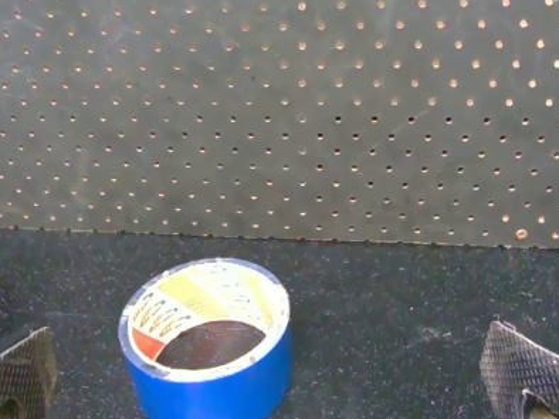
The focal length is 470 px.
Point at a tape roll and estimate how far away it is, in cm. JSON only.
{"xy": [210, 395], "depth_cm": 22.7}
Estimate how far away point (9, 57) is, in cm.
35.2
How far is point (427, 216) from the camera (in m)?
0.360
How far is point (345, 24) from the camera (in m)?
0.310
